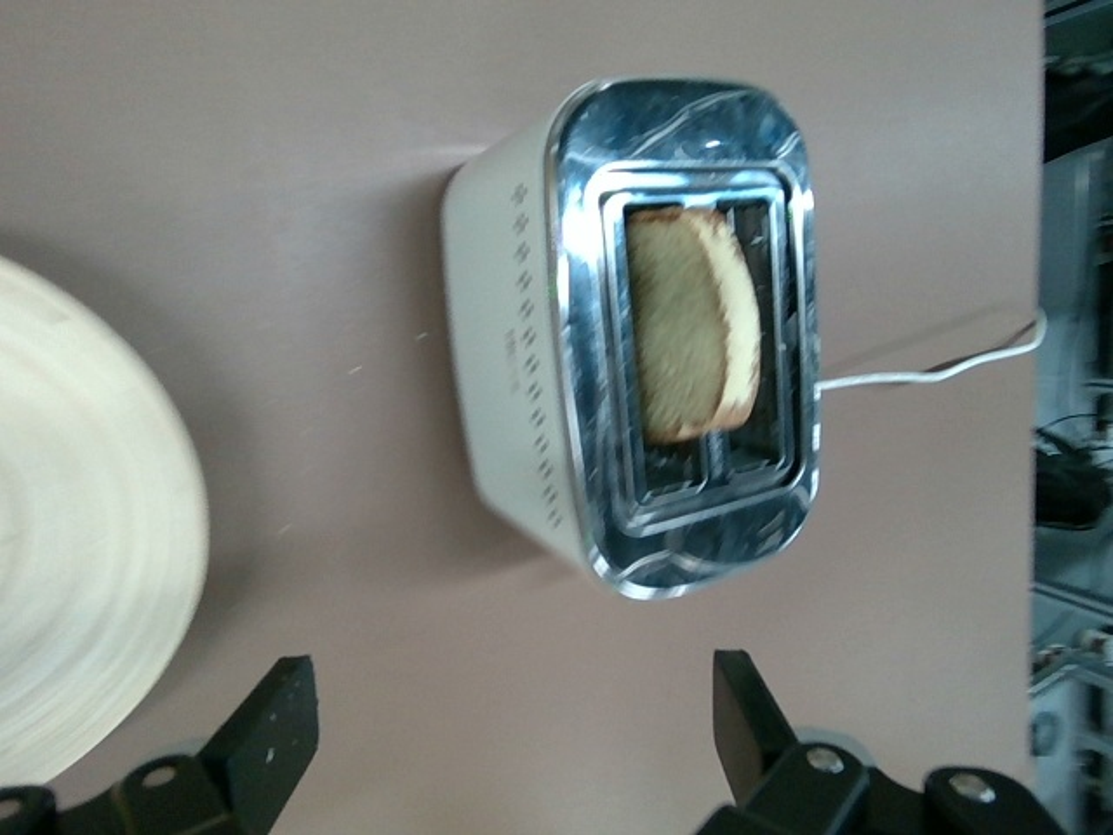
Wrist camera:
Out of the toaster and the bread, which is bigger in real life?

toaster

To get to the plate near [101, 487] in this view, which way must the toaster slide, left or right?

left

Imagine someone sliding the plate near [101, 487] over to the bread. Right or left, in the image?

right

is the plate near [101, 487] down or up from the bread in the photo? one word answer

down

